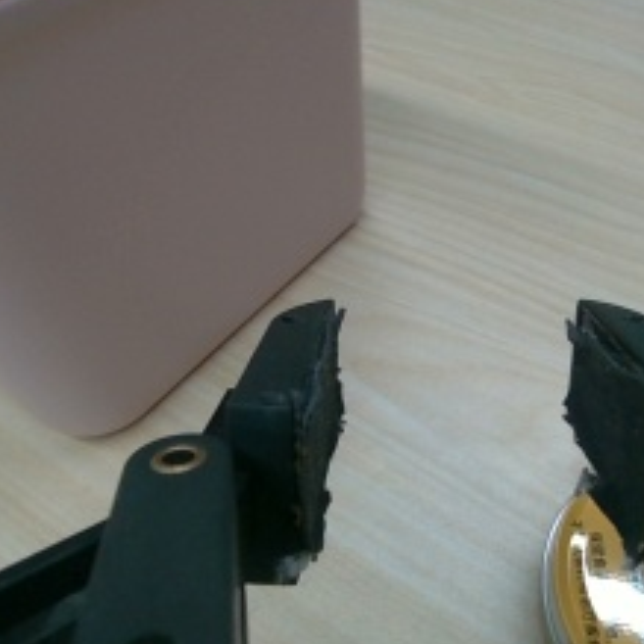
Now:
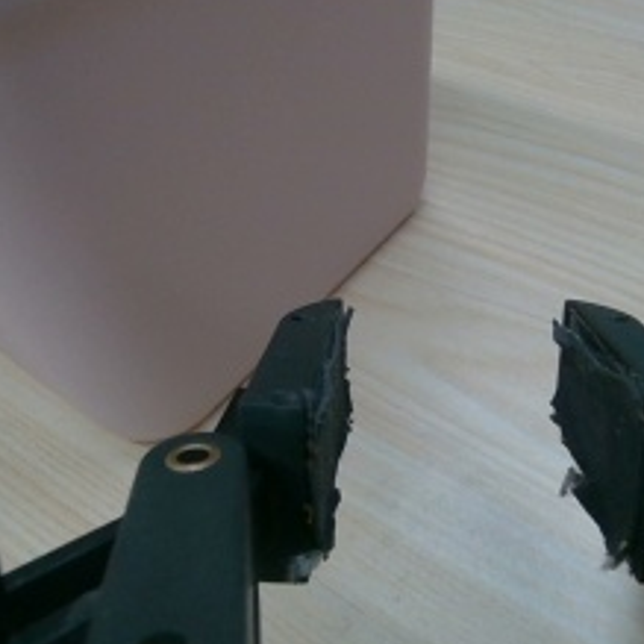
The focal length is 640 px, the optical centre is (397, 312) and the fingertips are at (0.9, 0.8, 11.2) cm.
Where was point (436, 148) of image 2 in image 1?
[376, 161]
